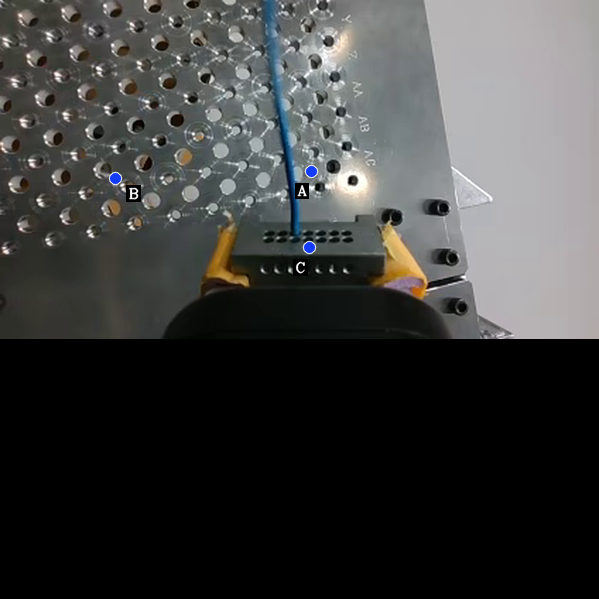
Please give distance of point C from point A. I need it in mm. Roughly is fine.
121 mm

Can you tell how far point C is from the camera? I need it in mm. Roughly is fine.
121 mm

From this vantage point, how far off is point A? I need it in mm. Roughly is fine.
239 mm

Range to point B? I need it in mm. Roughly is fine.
220 mm

